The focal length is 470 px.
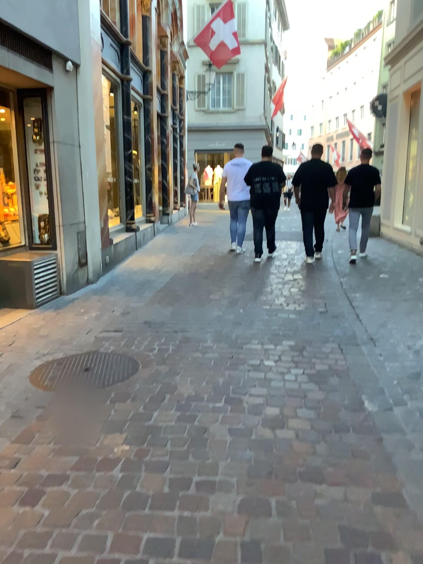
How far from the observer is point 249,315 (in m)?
4.32

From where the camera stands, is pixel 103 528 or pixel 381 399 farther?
pixel 381 399

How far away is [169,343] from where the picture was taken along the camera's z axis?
362 centimetres

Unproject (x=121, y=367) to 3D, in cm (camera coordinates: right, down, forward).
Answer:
(-61, 63, 318)

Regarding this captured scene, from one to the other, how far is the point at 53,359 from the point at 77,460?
4.59 ft

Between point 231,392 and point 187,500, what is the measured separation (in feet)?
3.21

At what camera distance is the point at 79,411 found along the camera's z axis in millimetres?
2572

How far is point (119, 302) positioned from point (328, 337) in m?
2.20

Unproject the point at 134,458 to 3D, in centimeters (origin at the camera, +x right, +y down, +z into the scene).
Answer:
(-34, 82, 211)

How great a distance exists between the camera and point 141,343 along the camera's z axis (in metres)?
3.64

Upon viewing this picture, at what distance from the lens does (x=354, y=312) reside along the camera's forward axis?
437 centimetres

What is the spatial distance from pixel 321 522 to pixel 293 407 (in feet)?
2.86

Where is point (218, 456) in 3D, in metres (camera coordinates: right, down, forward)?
(0.03, 0.81, 2.11)

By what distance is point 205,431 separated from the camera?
7.61 ft

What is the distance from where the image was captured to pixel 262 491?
1869mm

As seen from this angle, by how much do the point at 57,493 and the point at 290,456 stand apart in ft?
3.31

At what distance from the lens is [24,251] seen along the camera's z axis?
196 inches

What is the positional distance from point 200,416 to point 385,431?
94 cm

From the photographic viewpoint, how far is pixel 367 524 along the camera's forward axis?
1710 mm
